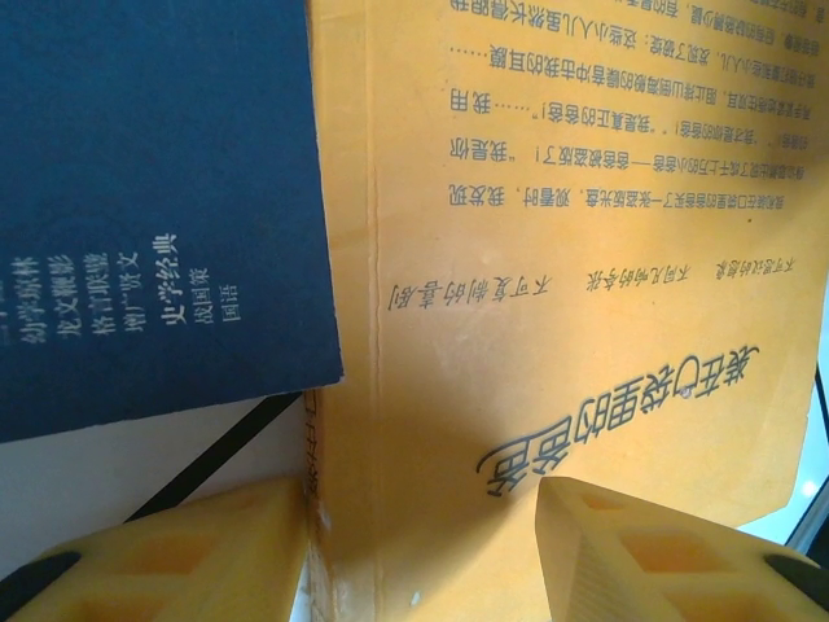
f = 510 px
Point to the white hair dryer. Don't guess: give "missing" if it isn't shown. missing
Locate the navy book and estimate the distance from the camera (centimeters). Don't guess: give "missing" if it isn't shown. column 144, row 193, 5.8 cm
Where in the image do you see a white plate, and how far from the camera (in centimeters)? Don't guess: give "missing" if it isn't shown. missing
